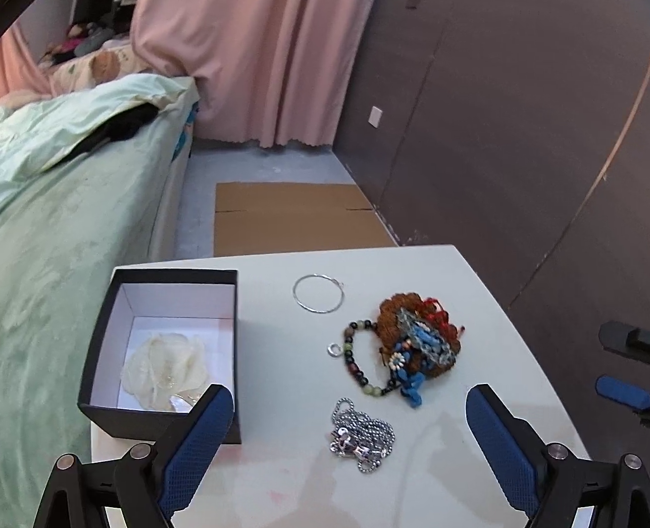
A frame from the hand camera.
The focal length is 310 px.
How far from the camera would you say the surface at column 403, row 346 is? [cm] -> 22.7
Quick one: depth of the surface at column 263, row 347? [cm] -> 23.9
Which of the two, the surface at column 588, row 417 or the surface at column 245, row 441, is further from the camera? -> surface at column 588, row 417
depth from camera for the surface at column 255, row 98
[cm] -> 133.8
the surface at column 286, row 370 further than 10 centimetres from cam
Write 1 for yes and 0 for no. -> 1
